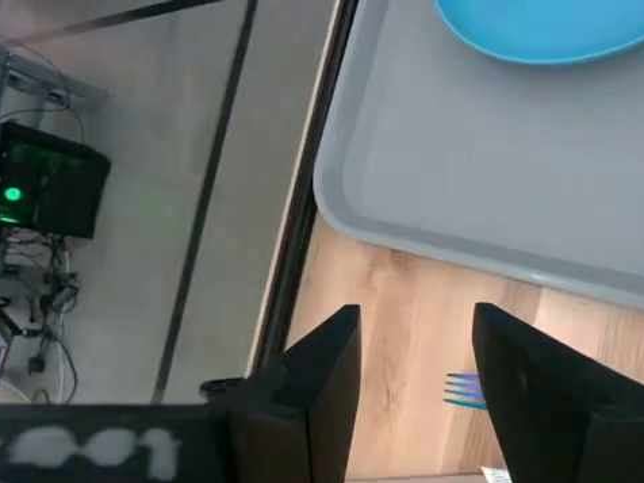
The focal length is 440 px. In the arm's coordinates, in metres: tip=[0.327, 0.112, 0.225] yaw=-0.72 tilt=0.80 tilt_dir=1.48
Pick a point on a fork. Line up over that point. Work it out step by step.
Fork: pixel (460, 383)
Going straight down, the gripper lands at: (570, 351)
Gap right in the image ≈ -0.082 m
Gap up in the image ≈ -0.022 m
Image right, in the arm's axes = (cos(yaw), sin(yaw)) = (cos(-0.72), sin(-0.72)) = (0.752, -0.659)
Image up, in the arm's axes = (-sin(yaw), cos(yaw)) = (0.659, 0.752)
Move = gap right · image right + gap up · image up = -0.082 · (0.752, -0.659) + (-0.022) · (0.659, 0.752) = (-0.076, 0.037) m
Target = tip + move = (0.327, 0.112) + (-0.076, 0.037) = (0.251, 0.149) m
Length of the move = √((-0.076)² + 0.037²) = 0.085 m
Lined up before the move (within 0.02 m)? 0.085 ≥ 0.02, so no
